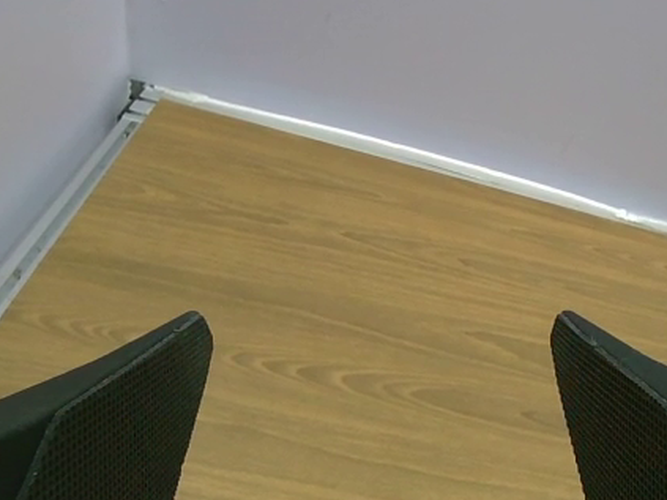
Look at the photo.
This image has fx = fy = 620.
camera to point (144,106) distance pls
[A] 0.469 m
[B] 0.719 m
[B]
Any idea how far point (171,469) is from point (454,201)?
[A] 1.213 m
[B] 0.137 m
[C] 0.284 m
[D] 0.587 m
[D]
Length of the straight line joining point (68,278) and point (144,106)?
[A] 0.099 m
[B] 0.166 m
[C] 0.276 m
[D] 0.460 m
[C]
